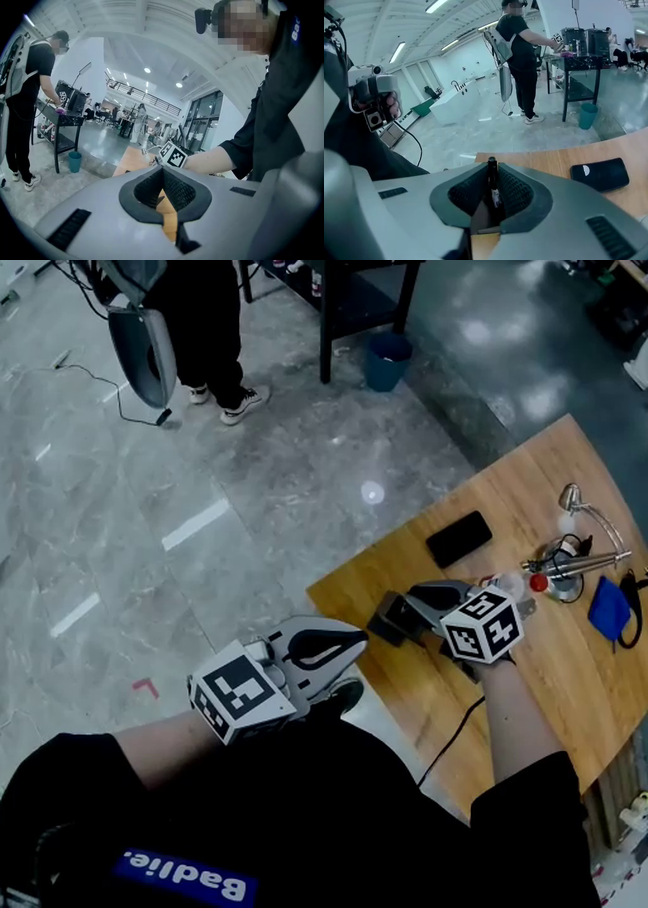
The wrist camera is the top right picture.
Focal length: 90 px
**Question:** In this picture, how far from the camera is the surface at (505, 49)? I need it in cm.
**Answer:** It's 75.1 cm away.

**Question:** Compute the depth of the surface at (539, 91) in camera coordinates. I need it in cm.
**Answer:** Roughly 197.4 cm.

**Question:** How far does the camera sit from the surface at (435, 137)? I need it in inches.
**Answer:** About 91.2 in from the camera.

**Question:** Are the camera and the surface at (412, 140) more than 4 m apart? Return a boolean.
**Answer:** False

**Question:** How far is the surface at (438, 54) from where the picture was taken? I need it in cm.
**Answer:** I'd say 466.3 cm.

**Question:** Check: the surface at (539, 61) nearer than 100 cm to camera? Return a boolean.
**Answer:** False

